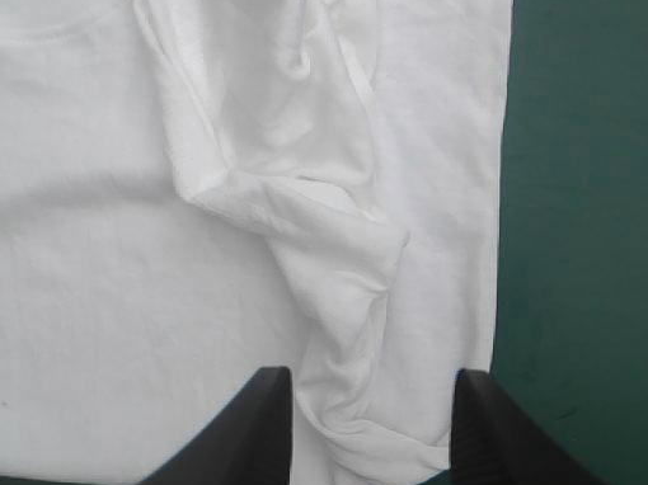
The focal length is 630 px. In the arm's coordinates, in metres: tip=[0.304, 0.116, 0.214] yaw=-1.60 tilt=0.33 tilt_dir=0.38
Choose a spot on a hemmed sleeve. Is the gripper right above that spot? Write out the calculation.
Hemmed sleeve: pixel (266, 56)
Going straight down, the gripper lands at: (410, 310)
Gap right in the picture: about -0.055 m
Gap up in the picture: about 0.095 m
Picture right, in the arm's axes = (cos(yaw), sin(yaw)) = (cos(-1.60), sin(-1.60)) = (-0.029, -1.000)
Picture up, in the arm's axes = (-sin(yaw), cos(yaw)) = (1.000, -0.029)
Move = gap right * picture right + gap up * picture up = -0.055 * (-0.029, -1.000) + 0.095 * (1.000, -0.029) = (0.097, 0.052) m
Target = tip + move = (0.304, 0.116) + (0.097, 0.052) = (0.401, 0.168) m
Length of the move = sqrt(0.097^2 + 0.052^2) = 0.110 m
Lined up (within 0.02 m)? 0.110 >= 0.02, so no
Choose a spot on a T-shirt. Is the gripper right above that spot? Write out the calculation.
T-shirt: pixel (229, 175)
Going straight down, the gripper lands at: (410, 310)
Gap right in the picture: about -0.073 m
Gap up in the picture: about 0.052 m
Picture right, in the arm's axes = (cos(yaw), sin(yaw)) = (cos(-1.60), sin(-1.60)) = (-0.029, -1.000)
Picture up, in the arm's axes = (-sin(yaw), cos(yaw)) = (1.000, -0.029)
Move = gap right * picture right + gap up * picture up = -0.073 * (-0.029, -1.000) + 0.052 * (1.000, -0.029) = (0.054, 0.071) m
Target = tip + move = (0.304, 0.116) + (0.054, 0.071) = (0.358, 0.187) m
Length of the move = sqrt(0.054^2 + 0.071^2) = 0.089 m
Lined up (within 0.02 m)? 0.089 >= 0.02, so no
